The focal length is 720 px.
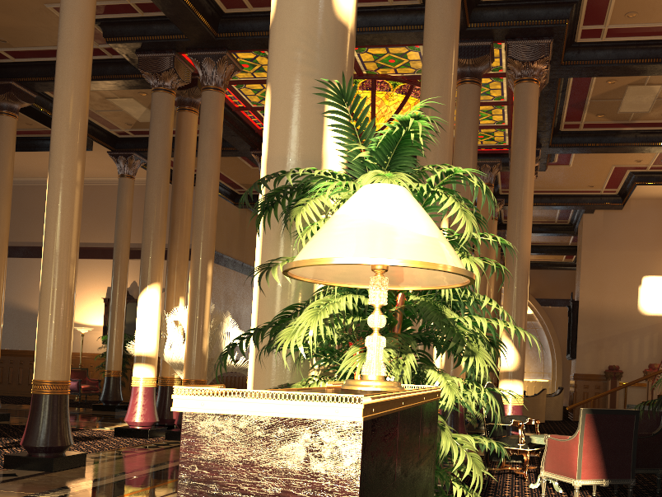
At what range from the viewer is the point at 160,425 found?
11.6m

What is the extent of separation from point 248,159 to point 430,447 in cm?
1710

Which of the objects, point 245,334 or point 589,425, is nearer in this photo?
point 245,334

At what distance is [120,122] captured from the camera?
1621 cm

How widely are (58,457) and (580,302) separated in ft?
52.0

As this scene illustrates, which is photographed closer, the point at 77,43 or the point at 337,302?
the point at 337,302

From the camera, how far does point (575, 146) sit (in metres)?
14.7

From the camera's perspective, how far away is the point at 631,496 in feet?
20.1

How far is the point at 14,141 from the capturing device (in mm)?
13581

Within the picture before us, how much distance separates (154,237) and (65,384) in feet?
13.3

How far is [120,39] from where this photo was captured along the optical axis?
11.6 metres

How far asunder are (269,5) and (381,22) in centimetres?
159

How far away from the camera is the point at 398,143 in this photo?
7.66 ft

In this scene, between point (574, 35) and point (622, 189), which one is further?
point (622, 189)

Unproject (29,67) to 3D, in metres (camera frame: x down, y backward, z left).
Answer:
(-3.03, -13.44, 5.20)

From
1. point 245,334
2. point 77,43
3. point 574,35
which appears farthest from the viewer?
point 574,35

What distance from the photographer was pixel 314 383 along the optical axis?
7.41 ft

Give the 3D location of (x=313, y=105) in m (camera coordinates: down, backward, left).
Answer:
(-0.55, -2.90, 0.07)

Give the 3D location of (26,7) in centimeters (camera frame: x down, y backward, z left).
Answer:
(-341, -1141, 440)

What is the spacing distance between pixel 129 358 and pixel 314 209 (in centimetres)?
1924

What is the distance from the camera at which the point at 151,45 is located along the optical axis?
38.0 feet

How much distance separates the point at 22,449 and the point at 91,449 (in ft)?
2.62

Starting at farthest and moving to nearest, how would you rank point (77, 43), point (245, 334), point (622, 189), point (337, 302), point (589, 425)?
point (622, 189) → point (77, 43) → point (589, 425) → point (245, 334) → point (337, 302)
